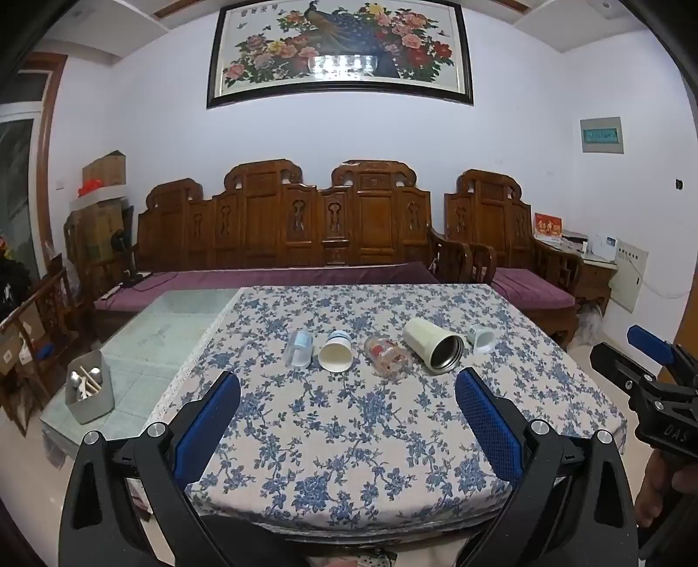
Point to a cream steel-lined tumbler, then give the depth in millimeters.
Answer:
(432, 346), 506 millimeters

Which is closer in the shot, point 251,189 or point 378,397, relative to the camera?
point 378,397

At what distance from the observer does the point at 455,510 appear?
269 mm

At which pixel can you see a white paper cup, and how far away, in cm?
(335, 351), 53.7 cm

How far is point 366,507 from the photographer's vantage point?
27.1 centimetres

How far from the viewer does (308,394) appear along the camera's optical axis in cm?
48.3

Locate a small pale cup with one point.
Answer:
(481, 338)

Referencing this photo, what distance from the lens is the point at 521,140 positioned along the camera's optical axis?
55.49 inches

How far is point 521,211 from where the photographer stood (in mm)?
1554

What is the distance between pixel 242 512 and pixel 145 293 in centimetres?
141.4

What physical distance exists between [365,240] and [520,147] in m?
1.38

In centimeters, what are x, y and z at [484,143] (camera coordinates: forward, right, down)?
(144.6, 92.9, -104.7)

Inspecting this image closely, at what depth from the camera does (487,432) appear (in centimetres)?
7.8

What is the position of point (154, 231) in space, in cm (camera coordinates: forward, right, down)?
(156.3, -143.7, -48.4)

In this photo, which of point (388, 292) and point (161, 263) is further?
point (161, 263)

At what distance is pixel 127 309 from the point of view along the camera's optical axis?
1.04 metres

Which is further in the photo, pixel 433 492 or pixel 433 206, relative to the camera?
pixel 433 206

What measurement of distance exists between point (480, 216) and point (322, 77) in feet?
4.57

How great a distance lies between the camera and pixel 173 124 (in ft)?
4.41

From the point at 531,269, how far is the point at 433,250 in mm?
801

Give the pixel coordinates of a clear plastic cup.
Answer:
[299, 348]
